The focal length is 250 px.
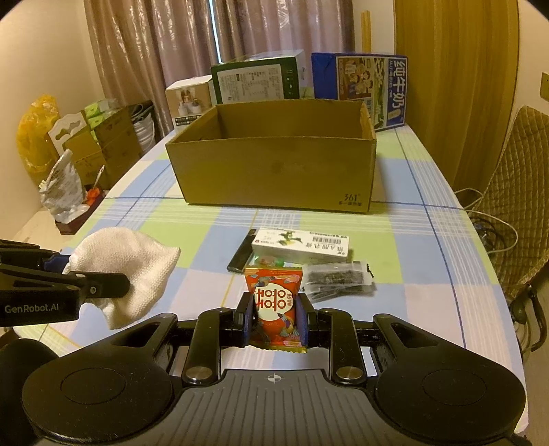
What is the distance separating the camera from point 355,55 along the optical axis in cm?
46.8

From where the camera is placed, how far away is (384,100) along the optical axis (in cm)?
58.4

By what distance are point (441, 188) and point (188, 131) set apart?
51.2cm

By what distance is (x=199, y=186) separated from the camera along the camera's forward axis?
1.453 feet

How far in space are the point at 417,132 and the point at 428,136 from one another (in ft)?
0.148

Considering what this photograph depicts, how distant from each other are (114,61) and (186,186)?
1.854 meters

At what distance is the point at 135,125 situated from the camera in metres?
1.355

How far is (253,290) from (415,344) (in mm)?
99

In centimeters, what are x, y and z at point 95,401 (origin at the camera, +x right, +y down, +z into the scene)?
(-4.0, 3.7, 3.8)

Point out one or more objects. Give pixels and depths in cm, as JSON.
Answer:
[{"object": "white carton", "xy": [300, 245], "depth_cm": 33.5}, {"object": "red snack packet", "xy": [276, 302], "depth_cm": 13.9}, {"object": "open cardboard box", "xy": [274, 164], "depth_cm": 37.7}, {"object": "black lighter", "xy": [242, 256], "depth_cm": 35.8}]

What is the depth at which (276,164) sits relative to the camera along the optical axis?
375 millimetres

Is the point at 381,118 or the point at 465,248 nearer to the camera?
the point at 465,248

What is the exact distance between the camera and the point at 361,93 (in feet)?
1.775

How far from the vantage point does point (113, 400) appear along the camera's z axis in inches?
1.58

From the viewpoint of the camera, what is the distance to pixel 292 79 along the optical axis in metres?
0.497

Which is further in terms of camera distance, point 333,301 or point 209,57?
point 209,57

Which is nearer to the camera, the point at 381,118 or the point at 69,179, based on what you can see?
the point at 381,118

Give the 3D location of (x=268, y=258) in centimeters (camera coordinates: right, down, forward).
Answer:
(-0.7, 2.8, 34.9)
